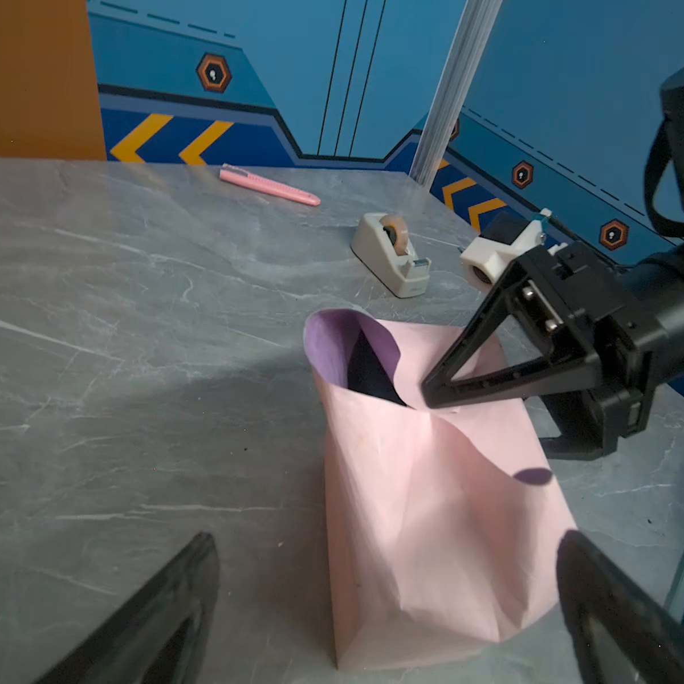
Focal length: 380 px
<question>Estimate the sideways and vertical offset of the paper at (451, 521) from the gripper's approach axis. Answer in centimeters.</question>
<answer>2.6 right; 4.5 down</answer>
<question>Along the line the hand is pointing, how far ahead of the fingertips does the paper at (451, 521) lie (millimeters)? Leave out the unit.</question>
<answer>46</answer>
